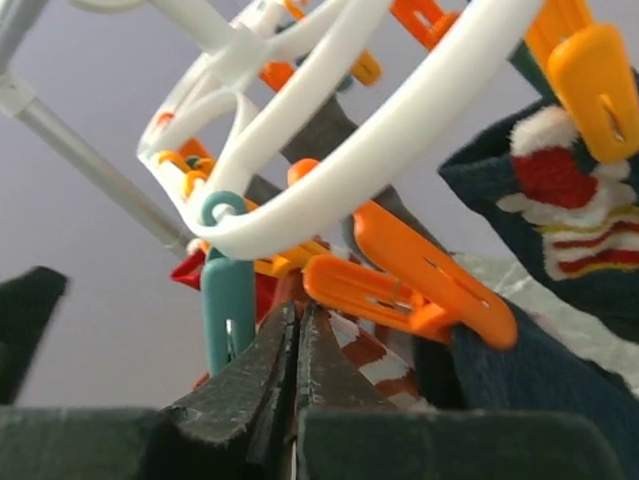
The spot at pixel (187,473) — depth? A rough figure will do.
approximately 0.04 meters

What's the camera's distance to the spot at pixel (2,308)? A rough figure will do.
approximately 0.22 meters

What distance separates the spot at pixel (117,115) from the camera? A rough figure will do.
approximately 0.60 meters

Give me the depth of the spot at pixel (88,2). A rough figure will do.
approximately 0.20 meters

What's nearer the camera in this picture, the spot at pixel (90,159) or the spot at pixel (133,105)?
the spot at pixel (90,159)

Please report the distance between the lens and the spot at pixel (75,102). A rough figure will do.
approximately 0.57 meters

